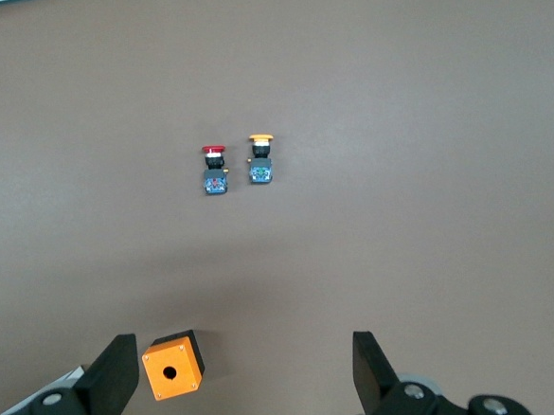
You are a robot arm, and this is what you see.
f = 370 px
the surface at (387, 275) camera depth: 24.7 inches
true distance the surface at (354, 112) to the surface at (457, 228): 10.3 inches
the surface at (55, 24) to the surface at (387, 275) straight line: 27.8 inches
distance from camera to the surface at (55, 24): 23.8 inches
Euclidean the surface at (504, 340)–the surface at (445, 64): 18.9 inches
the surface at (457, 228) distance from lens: 24.5 inches
